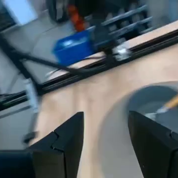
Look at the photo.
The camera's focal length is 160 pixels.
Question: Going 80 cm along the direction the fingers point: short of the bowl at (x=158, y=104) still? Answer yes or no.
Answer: No

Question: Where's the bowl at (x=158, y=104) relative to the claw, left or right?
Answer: Right

